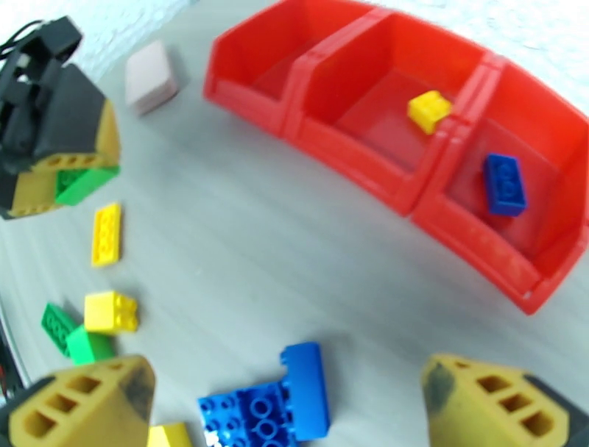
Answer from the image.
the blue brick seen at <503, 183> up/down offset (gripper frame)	up: 0.9 in
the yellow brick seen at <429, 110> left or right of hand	right
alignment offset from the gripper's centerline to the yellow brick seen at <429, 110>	right: 4.9 in, up: 2.6 in
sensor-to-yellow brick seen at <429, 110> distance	9.6 in
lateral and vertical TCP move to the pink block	left: 7.5 in, up: 4.1 in
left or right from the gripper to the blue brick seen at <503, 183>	right
